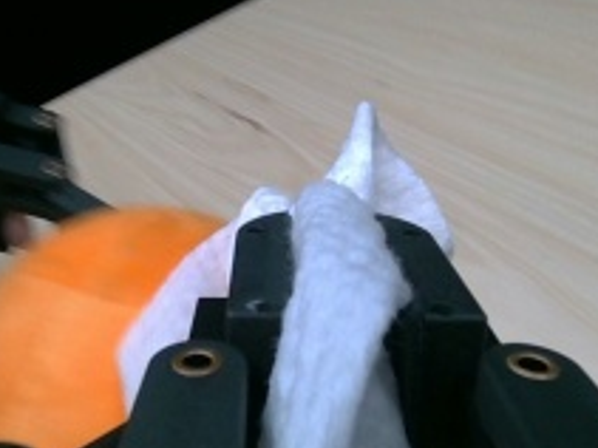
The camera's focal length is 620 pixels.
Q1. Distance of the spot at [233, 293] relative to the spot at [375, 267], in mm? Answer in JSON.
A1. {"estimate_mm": 19}

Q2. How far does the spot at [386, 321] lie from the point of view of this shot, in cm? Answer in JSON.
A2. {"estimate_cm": 7.9}

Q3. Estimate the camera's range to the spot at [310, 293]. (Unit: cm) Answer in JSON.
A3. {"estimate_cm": 8.0}

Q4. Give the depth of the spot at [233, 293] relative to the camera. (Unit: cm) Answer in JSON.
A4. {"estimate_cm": 8.1}

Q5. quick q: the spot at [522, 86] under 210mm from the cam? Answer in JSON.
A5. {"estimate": false}

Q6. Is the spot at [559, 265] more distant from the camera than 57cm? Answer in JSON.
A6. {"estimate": false}

